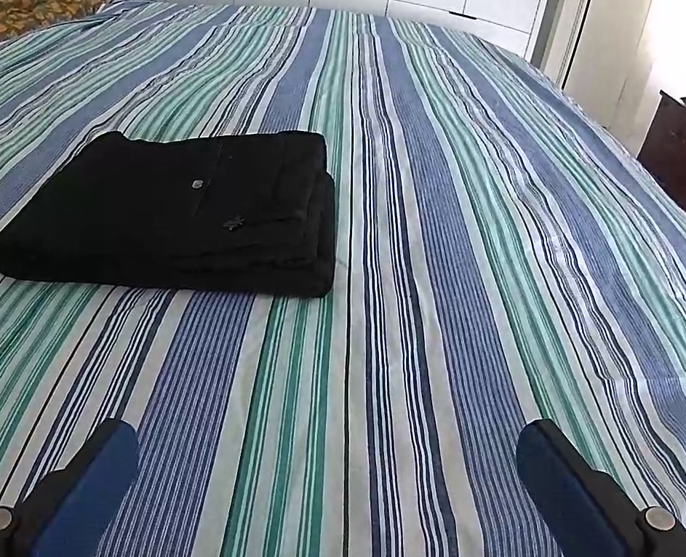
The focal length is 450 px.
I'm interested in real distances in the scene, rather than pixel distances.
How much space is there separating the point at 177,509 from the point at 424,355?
21.5 centimetres

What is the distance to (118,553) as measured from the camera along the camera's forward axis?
196 mm

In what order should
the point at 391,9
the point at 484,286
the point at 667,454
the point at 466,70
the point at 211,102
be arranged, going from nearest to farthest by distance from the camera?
the point at 667,454 < the point at 484,286 < the point at 211,102 < the point at 466,70 < the point at 391,9

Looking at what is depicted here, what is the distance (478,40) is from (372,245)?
1434 mm

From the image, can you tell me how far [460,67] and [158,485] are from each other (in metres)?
1.136

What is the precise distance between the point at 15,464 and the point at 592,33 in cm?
309.8

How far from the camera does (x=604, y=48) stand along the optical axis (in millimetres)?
2245

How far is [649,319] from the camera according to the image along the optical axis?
42.8cm

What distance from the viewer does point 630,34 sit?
2.199 metres

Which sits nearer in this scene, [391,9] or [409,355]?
[409,355]

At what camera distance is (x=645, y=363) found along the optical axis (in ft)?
1.234

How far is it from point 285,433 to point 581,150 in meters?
0.784

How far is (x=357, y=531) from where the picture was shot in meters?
0.235

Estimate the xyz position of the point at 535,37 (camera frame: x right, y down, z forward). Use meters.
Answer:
(1.068, -1.321, 2.036)

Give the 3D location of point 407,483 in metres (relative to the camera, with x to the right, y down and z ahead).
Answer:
(0.042, 0.131, 0.263)

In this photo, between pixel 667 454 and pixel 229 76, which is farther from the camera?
pixel 229 76

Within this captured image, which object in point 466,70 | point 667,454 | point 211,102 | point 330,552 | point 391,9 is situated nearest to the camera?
point 330,552

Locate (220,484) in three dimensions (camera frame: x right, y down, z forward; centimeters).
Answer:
(-7.4, 12.5, 24.4)

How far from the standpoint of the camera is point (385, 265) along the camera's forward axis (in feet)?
1.401

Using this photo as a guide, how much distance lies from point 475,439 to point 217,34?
3.832ft

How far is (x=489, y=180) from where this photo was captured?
590 mm

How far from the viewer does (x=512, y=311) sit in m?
0.407

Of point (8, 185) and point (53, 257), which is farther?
point (8, 185)
